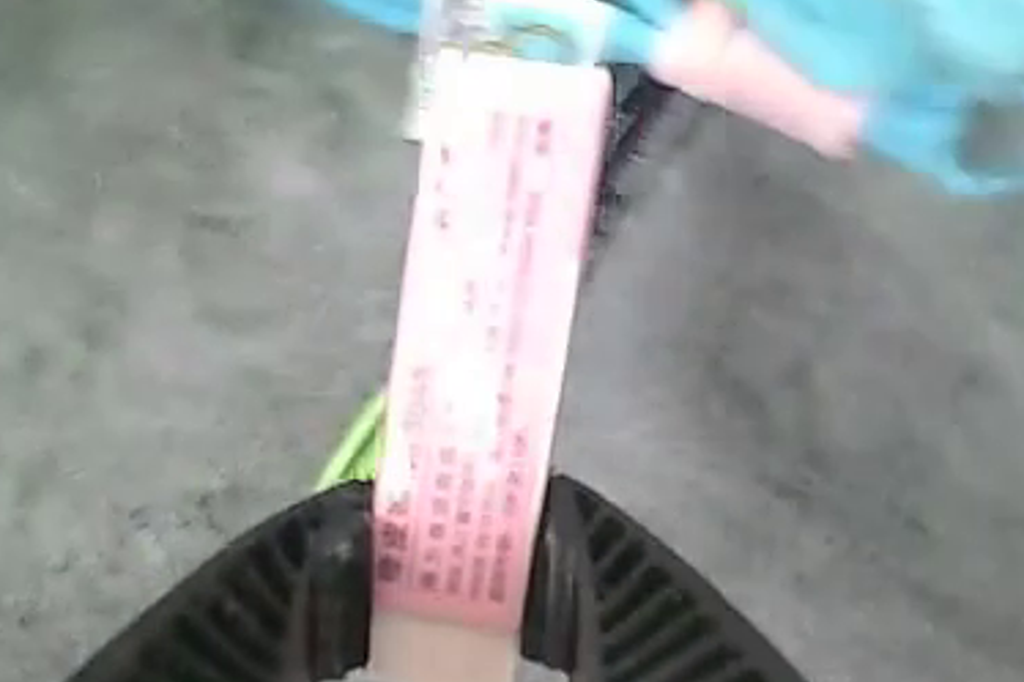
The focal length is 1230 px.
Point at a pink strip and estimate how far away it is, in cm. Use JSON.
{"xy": [516, 127], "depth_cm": 11.2}
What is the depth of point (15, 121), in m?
0.199
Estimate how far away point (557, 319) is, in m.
0.117
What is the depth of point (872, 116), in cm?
18.8
